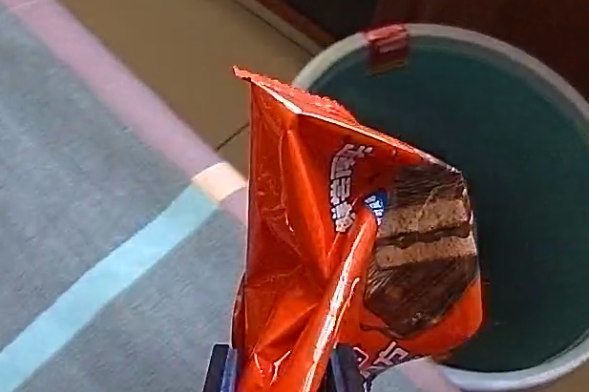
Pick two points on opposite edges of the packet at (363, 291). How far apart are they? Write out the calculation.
Actual size ≈ 5.3 cm
Endpoints: (240, 290), (481, 292)
Size in the image = sqrt((481 - 240)^2 + (292 - 290)^2) = 241 px
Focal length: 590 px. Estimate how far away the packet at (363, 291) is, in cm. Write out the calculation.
Distance from the camera = focal length * actual size / size in the image = 590 * 5.3 / 241 = 13.0 cm
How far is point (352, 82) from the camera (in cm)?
36.6
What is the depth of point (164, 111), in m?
0.253
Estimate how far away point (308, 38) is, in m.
0.815
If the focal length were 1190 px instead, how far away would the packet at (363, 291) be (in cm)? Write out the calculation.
Distance from the camera = focal length * actual size / size in the image = 1190 * 5.3 / 241 = 26.2 cm
